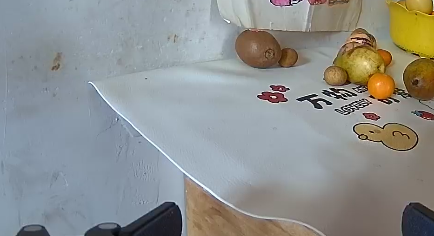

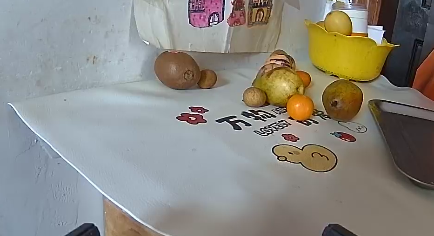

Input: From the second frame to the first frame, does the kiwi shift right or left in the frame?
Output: Right.
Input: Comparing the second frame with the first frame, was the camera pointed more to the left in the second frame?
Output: No.
